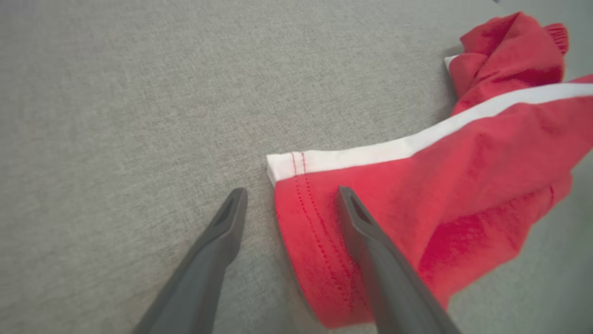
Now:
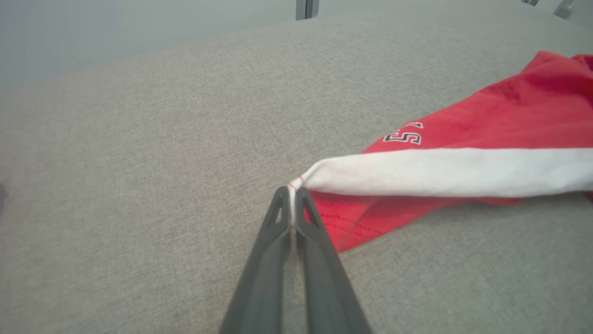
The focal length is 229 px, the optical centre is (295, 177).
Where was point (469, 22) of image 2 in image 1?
out of view
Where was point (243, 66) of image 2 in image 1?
out of view
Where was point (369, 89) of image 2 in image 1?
[243, 36]
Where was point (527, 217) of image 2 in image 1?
hidden
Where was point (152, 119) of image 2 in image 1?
out of view
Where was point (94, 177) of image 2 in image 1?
out of view
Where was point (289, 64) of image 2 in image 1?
out of view
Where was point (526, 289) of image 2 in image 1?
hidden
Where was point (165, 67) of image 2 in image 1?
out of view
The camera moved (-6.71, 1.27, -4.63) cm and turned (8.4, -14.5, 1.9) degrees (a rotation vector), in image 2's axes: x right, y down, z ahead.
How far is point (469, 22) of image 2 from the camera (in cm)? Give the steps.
In image 1: out of view, so can't triangulate
Depth by eye ≈ 32.1 cm
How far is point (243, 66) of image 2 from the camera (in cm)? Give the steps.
In image 1: out of view, so can't triangulate
Depth by eye ≈ 23.7 cm
